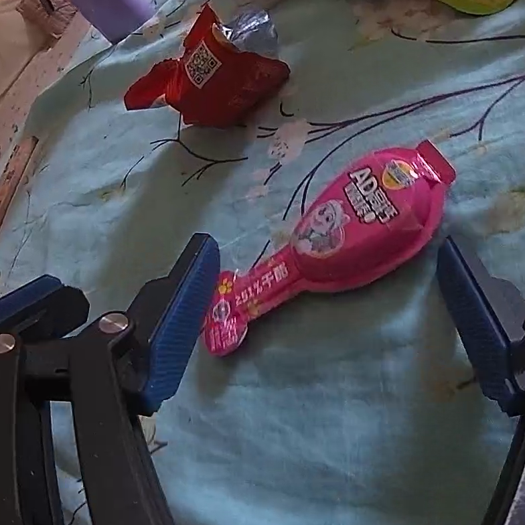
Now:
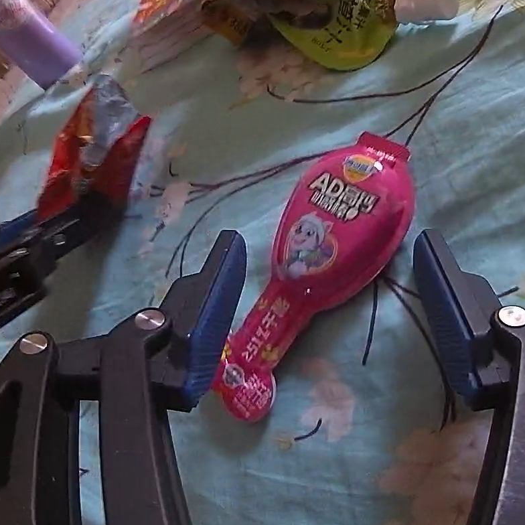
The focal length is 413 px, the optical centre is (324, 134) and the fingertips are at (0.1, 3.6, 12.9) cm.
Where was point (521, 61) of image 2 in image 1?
out of view
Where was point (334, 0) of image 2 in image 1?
out of view
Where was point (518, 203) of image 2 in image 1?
out of view
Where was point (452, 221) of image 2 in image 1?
out of view
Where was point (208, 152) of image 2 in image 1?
[329, 92]
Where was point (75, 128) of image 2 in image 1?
[183, 54]
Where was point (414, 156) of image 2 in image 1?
out of view
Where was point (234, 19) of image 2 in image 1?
out of view
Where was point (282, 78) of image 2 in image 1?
[408, 22]
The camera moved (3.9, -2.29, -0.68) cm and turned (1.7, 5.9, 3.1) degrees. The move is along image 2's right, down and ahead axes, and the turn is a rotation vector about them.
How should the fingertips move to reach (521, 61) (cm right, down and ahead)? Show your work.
Same point in image 1: out of view, so can't triangulate
Depth by eye: about 13.5 cm
Right of the camera: about 7.1 cm
Down from the camera: about -2.6 cm
From the fingertips = (right, down, depth) - fingertips = (7.1, -2.6, 13.5) - (0.1, 3.6, 12.9) = (7.0, -6.2, 0.6) cm
Between the fingers? no
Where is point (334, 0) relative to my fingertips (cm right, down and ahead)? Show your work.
Same point in image 1: out of view, so can't triangulate
Depth by eye: about 19.0 cm
Right of the camera: about 0.5 cm
Down from the camera: about -6.4 cm
From the fingertips = (right, down, depth) - fingertips = (0.5, -6.4, 19.0) - (0.1, 3.6, 12.9) = (0.4, -10.0, 6.1) cm
Between the fingers? no
